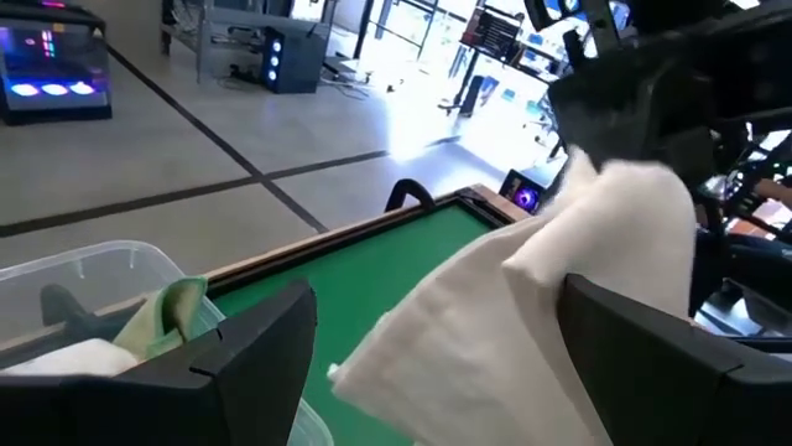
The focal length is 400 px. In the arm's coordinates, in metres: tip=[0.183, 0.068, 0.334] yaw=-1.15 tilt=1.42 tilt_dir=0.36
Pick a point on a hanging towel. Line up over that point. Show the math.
Hanging towel: pixel (496, 309)
Where the gripper would land: (410, 344)
Offset right in the picture: about 0.021 m
Offset up in the picture: about 0.005 m
Picture right, in the arm's axes = (cos(yaw), sin(yaw)) = (cos(-1.15), sin(-1.15)) = (0.408, -0.913)
Picture up, in the arm's axes = (-sin(yaw), cos(yaw)) = (0.913, 0.408)
Move = offset right * picture right + offset up * picture up = 0.021 * (0.408, -0.913) + 0.005 * (0.913, 0.408) = (0.013, -0.017) m
Target = tip + move = (0.183, 0.068) + (0.013, -0.017) = (0.196, 0.051) m
Length of the move = sqrt(0.013^2 + (-0.017)^2) = 0.021 m
Lined up before the move (within 0.02 m)? 0.021 >= 0.02, so no
